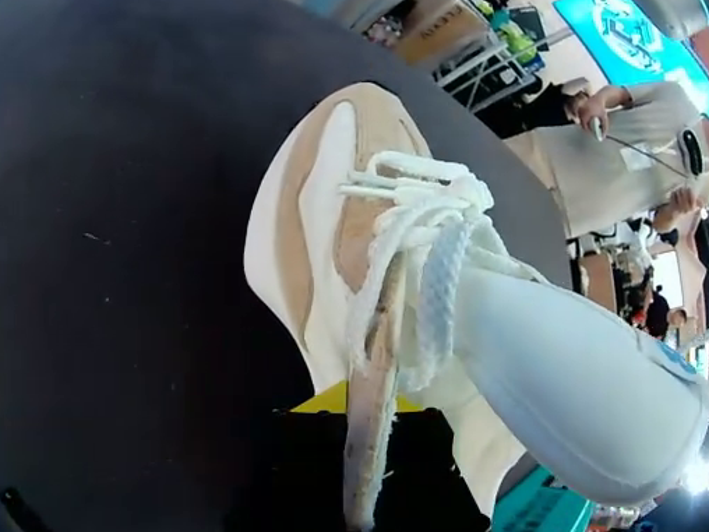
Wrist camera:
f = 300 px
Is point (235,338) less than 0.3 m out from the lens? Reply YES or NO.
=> YES
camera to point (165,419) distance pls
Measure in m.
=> 0.131
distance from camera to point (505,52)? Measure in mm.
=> 1310
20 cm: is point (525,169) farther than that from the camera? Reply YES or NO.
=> YES
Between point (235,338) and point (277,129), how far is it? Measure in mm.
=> 164
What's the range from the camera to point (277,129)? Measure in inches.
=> 8.6
